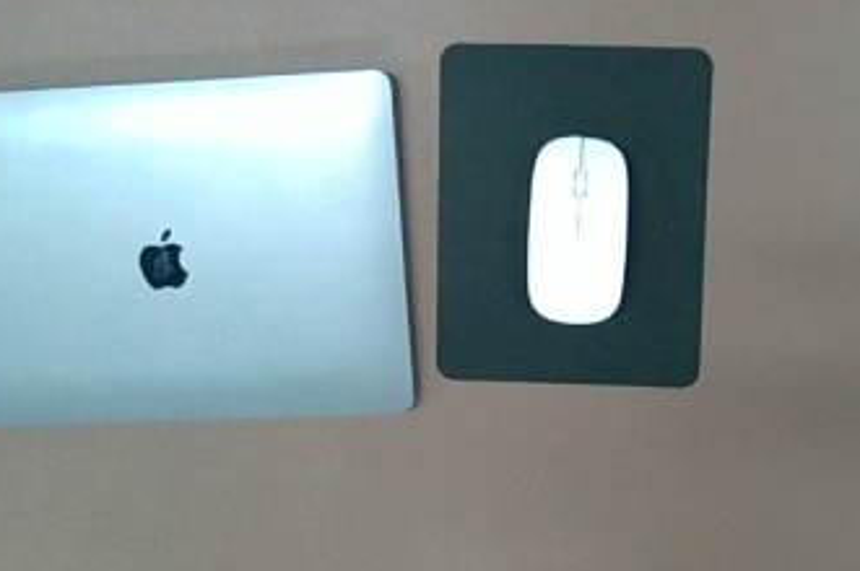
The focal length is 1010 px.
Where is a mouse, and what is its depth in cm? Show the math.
Location: (580, 175)
Endpoints: (578, 136), (578, 323)
Size in the image = 323 − 136 = 187 px
Actual size ≈ 11.2 cm
Distance = focal length × actual size / size in the image = 1010 × 11.2 / 187 = 60.5 cm
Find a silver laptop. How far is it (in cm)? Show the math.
Location: (180, 247)
Endpoints: (150, 86), (170, 417)
Size in the image = √((170 − 150)² + (417 − 86)²) = 332 px
Actual size ≈ 20.7 cm
Distance = focal length × actual size / size in the image = 1010 × 20.7 / 332 = 63.0 cm
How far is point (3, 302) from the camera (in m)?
0.63
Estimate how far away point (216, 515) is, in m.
0.65
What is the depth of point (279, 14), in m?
0.61
